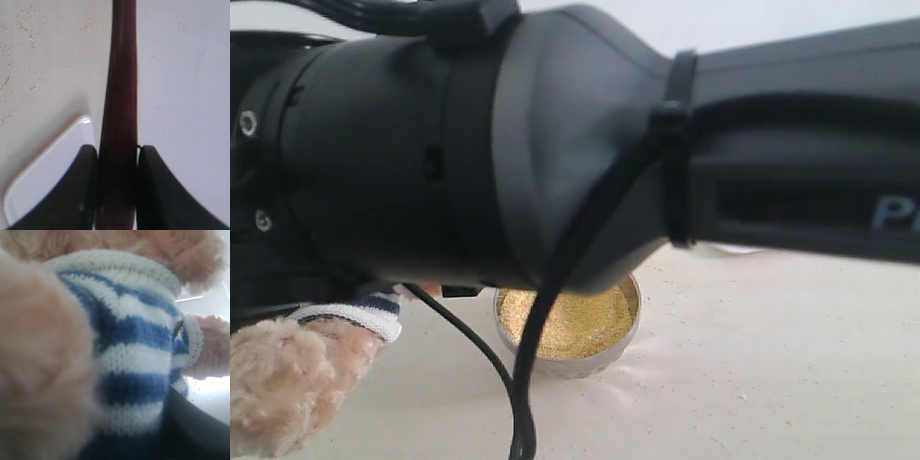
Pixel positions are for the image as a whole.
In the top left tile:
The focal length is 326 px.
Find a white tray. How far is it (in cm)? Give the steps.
Position in the image: (51, 169)
Endpoints: (4, 212), (93, 124)
Size in the image = sqrt((93 - 4)^2 + (212 - 124)^2) = 125 px
Physical size: about 19.2 cm
Depth = focal length * physical size / size in the image = 326 * 19.2 / 125 = 50.1 cm
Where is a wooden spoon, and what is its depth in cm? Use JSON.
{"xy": [121, 64], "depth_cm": 11.1}
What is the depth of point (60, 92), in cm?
48.1
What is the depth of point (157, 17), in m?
0.545
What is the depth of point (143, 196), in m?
0.095
